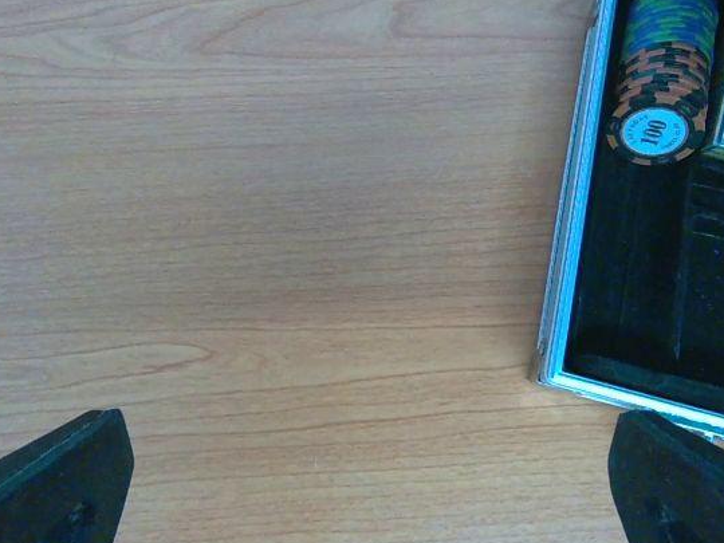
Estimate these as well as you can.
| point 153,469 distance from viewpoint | 22.8 cm |
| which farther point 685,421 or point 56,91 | point 56,91 |
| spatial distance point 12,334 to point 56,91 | 13.1 cm |
